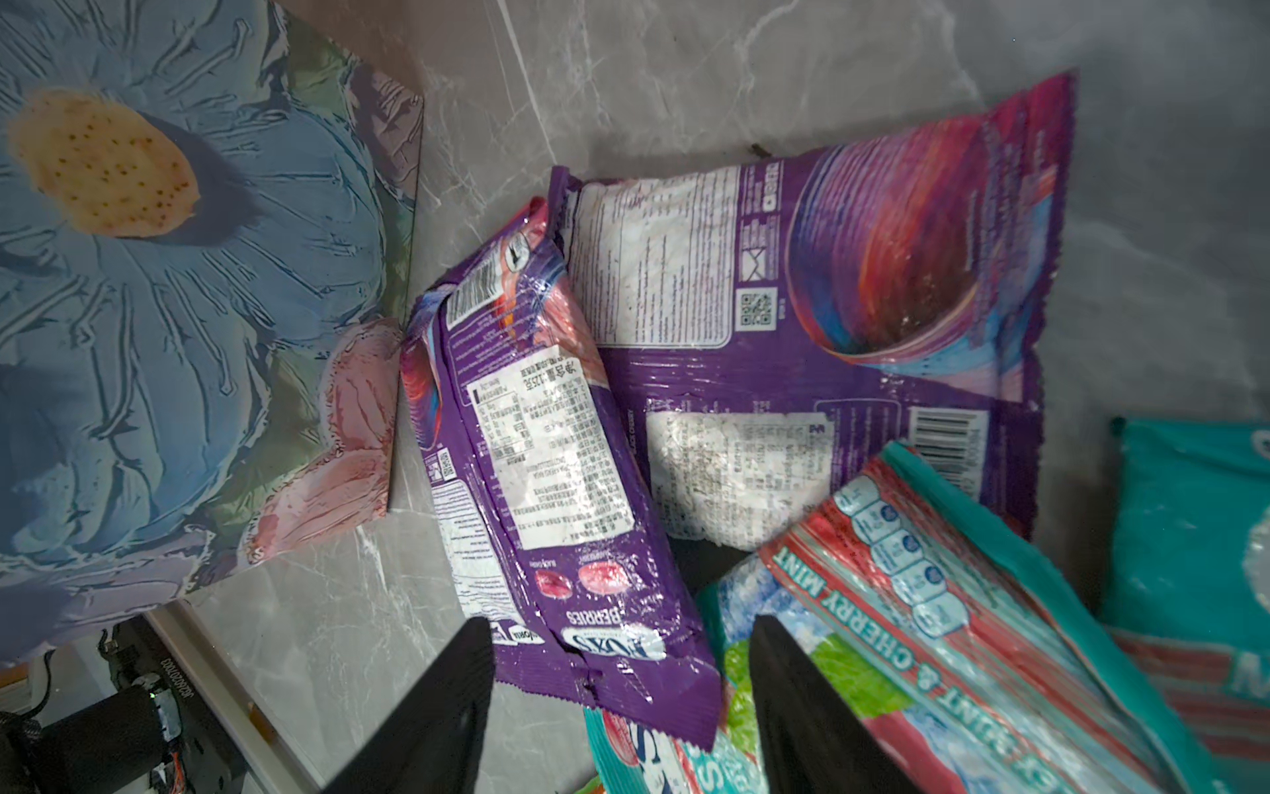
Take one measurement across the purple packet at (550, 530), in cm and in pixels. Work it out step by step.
Physical size ≈ 17.0 cm
Endpoints: (452, 269), (618, 712)
Size in pixels = √((618 - 452)² + (712 - 269)²) = 473 px
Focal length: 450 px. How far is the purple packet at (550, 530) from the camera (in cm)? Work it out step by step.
Depth = focal length · physical size / size in pixels = 450 · 17.0 / 473 = 16.2 cm
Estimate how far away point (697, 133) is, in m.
0.169
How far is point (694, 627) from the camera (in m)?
0.142
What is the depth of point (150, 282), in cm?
13.5
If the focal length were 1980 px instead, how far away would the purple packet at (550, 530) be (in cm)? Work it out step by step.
Depth = focal length · physical size / size in pixels = 1980 · 17.0 / 473 = 71.2 cm
